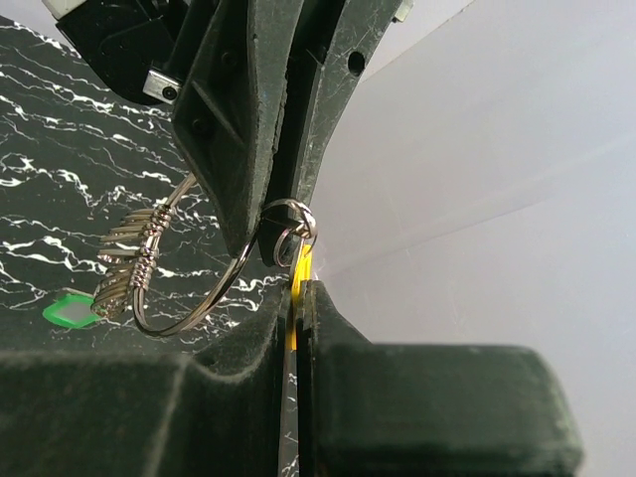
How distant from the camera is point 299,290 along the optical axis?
0.130 m

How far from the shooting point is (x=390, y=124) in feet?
2.851

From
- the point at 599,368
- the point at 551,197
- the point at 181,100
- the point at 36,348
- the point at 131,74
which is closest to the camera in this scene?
the point at 181,100

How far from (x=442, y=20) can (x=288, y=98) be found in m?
0.826

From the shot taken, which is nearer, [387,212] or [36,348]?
[36,348]

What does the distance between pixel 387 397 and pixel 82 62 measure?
31.39 inches

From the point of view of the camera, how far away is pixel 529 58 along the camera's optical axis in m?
0.717

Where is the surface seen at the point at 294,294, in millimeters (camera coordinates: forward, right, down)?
(129, -8, 17)

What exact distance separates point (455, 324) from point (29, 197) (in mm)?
702

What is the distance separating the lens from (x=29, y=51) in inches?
22.85

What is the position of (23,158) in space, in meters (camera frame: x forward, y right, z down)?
(0.514, -0.393, -0.111)

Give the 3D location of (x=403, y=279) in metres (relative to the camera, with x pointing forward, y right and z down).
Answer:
(0.799, 0.174, 0.077)

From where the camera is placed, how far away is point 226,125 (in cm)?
14.2

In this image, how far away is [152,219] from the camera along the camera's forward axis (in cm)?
18.7

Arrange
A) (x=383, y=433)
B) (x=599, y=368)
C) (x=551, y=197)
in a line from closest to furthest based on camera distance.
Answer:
1. (x=383, y=433)
2. (x=599, y=368)
3. (x=551, y=197)

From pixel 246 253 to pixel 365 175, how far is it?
792mm

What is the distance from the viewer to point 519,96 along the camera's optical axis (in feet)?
2.361

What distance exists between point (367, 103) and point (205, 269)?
0.537m

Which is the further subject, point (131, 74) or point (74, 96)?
point (74, 96)

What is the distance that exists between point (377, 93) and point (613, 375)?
0.701m

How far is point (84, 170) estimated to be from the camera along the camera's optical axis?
1.885 feet

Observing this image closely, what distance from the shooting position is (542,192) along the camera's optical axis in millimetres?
677
